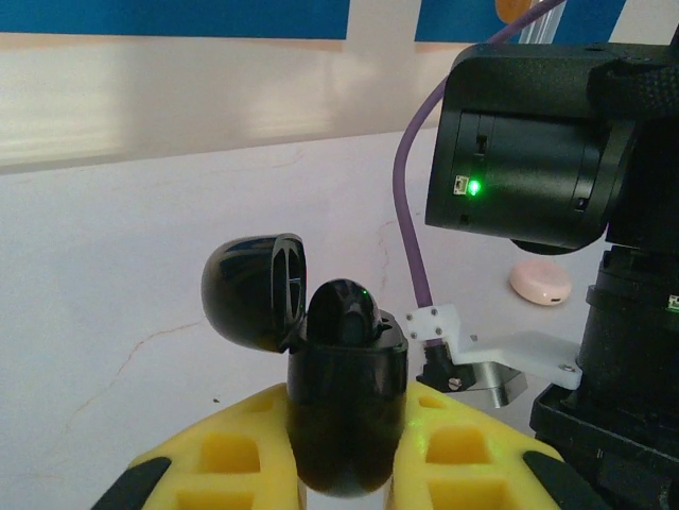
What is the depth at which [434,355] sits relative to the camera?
198 millimetres

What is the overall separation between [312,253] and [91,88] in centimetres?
31.6

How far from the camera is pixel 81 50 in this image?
1.413 feet

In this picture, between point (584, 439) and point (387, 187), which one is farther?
point (387, 187)

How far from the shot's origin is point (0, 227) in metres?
0.356

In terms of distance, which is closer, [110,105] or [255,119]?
[110,105]

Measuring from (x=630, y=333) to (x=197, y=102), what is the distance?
1.691ft

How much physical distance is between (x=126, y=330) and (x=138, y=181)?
227 mm

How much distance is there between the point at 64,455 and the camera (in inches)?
8.21

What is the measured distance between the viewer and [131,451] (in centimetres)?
21.3

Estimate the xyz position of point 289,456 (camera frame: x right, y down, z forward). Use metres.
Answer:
(-0.008, 0.031, 0.064)

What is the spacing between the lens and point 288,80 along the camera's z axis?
56.7 cm

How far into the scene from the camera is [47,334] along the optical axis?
0.268m

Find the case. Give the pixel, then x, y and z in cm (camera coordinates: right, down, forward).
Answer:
(345, 404), at (0.1, 2.3, 6.4)

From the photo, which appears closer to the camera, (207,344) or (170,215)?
(207,344)

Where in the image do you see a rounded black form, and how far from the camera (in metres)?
[342,313], 0.069 metres

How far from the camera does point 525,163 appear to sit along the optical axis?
0.138 m

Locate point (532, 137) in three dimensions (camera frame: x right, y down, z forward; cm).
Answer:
(6.3, -3.8, 13.7)

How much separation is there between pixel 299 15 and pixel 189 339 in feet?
1.454
